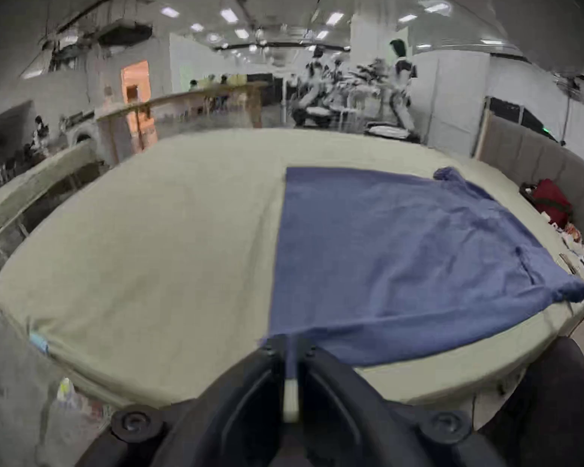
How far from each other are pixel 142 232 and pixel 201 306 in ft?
0.678

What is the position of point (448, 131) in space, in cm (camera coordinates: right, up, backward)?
(227.5, 151.9, -234.1)

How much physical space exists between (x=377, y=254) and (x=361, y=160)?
0.458 meters

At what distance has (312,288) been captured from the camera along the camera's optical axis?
0.750ft

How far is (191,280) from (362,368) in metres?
0.208

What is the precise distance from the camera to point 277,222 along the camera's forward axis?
33.0cm

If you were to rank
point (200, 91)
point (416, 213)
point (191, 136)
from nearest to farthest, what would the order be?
point (416, 213) → point (191, 136) → point (200, 91)

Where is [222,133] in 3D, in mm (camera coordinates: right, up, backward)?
(-350, 511, -978)

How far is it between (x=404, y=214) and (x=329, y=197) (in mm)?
144

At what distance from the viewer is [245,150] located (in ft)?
2.232

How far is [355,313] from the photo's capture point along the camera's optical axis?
0.662ft

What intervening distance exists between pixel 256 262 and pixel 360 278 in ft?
0.420

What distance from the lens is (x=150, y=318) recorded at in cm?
18.4

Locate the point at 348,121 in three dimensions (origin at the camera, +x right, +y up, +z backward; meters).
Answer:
(0.935, 1.877, -3.203)

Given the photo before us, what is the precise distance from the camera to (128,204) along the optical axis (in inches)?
15.61

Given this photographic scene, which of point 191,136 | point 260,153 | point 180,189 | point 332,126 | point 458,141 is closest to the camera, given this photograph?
point 180,189

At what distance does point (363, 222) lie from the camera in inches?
12.89

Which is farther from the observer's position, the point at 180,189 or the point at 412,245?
the point at 180,189

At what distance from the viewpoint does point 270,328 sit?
0.188 m

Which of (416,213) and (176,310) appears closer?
(176,310)

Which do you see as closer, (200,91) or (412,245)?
(412,245)

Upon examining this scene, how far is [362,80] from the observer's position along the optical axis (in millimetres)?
2264

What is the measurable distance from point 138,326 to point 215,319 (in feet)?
0.293
